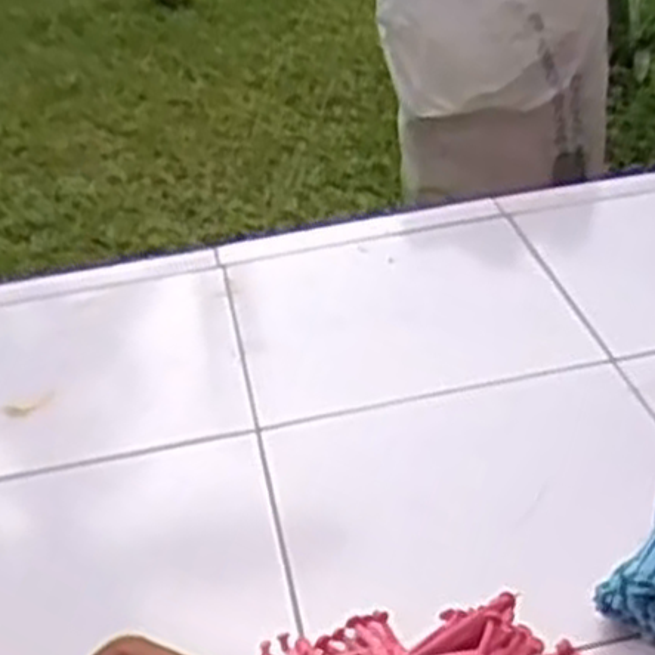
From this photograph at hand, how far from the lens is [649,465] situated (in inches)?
44.01

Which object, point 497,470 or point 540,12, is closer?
point 497,470

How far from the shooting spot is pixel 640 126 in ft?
6.770

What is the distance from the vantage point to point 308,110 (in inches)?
101.61

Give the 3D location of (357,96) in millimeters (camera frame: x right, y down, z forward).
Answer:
(68, -517, 2612)

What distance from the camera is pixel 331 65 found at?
2.788 m

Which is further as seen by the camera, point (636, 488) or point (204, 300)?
point (204, 300)

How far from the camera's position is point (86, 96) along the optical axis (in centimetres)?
267.4

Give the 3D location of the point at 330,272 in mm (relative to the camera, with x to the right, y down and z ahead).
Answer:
(4, -68, 1439)

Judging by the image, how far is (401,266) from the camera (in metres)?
1.440

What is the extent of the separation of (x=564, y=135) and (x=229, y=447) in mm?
857

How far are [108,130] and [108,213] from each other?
34.9 centimetres

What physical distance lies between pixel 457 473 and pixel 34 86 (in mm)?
1944

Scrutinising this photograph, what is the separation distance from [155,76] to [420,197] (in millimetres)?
1092

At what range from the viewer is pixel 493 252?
149.1 cm

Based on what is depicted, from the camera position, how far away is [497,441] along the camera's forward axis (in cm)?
115.0

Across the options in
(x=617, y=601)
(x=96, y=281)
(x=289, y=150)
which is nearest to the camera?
(x=617, y=601)

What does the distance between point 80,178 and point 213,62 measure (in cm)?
67.0

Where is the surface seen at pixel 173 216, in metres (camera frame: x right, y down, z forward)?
(-0.289, -0.207, 2.191)

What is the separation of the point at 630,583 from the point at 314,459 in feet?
1.391

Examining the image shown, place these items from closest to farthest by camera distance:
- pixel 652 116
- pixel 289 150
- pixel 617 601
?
pixel 617 601, pixel 652 116, pixel 289 150

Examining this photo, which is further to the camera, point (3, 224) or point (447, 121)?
point (3, 224)

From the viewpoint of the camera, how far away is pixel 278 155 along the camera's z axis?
237.1 cm
